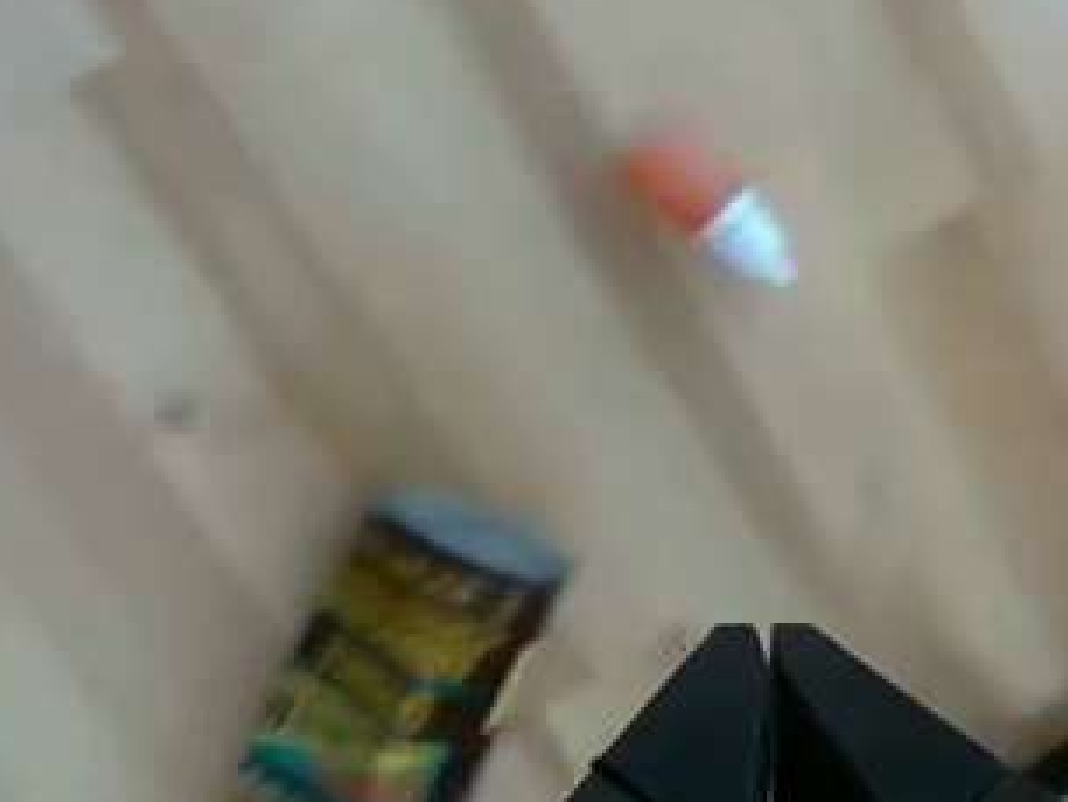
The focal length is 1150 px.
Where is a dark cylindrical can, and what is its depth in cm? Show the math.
Location: (362, 758)
Edge pixels: (282, 674), (478, 759)
Size in the image = sqrt((478 - 282)**2 + (759 - 674)**2) = 214 px
True size ~ 4.7 cm
Distance from the camera = focal length * true size / size in the image = 1150 * 4.7 / 214 = 25.3 cm
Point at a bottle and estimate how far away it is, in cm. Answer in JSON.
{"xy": [681, 176], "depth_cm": 27.4}
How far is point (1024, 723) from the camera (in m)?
0.326
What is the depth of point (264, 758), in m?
0.253
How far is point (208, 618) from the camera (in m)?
0.274
